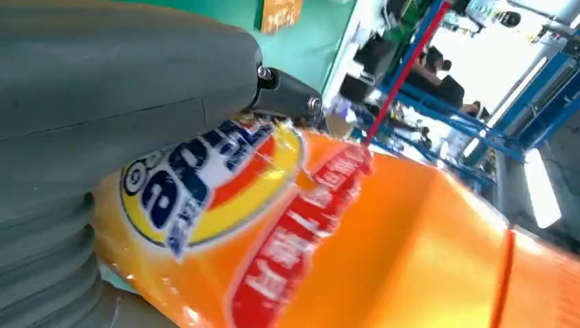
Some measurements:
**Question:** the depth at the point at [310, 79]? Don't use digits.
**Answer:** eighty-four centimetres

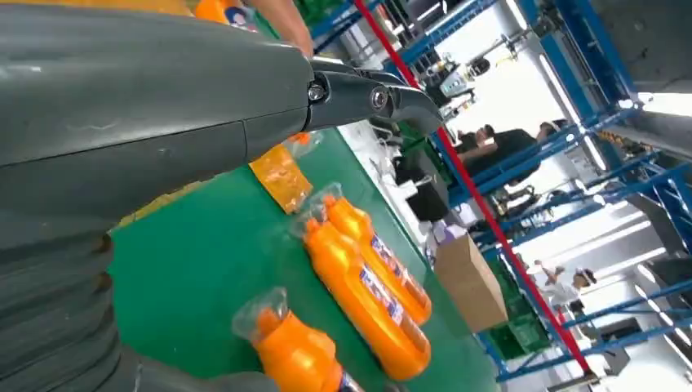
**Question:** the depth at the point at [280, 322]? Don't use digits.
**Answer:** thirty-five centimetres

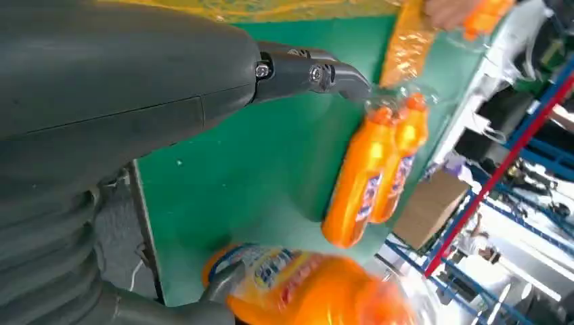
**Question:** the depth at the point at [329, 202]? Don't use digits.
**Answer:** fifty-nine centimetres

